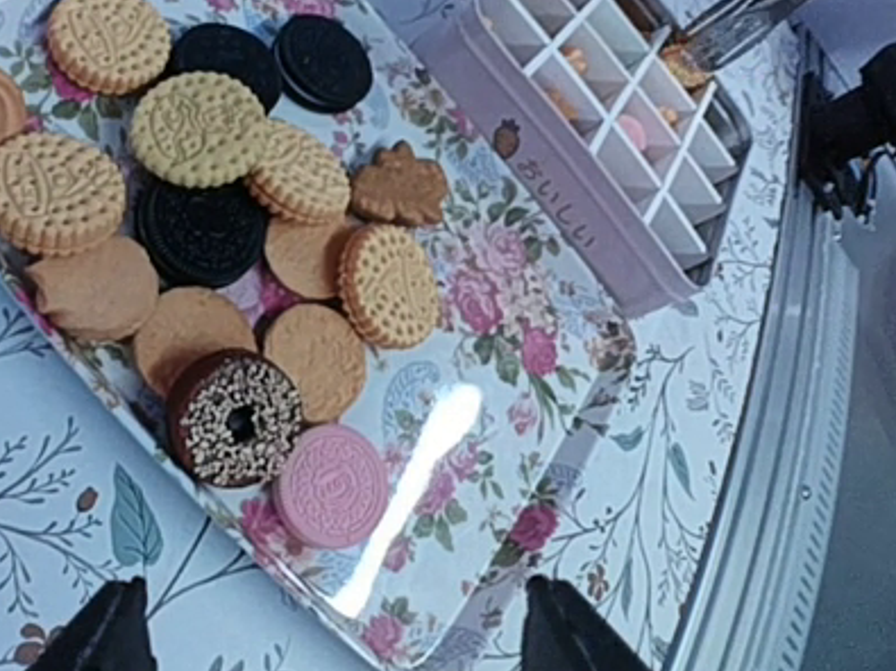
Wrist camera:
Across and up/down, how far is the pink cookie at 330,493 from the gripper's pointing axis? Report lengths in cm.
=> Left: 0.3 cm, then down: 10.6 cm
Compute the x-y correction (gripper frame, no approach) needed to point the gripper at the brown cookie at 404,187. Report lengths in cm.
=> Right: 2.7 cm, then down: 3.5 cm
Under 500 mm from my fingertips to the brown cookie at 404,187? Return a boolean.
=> True
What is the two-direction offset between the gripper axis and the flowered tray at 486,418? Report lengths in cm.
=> Right: 6.1 cm, then down: 11.8 cm
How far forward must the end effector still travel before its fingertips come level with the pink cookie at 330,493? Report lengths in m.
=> 0.130 m
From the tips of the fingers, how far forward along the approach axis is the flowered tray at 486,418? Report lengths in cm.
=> 18.4 cm
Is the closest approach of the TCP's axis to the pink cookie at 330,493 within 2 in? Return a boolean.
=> False
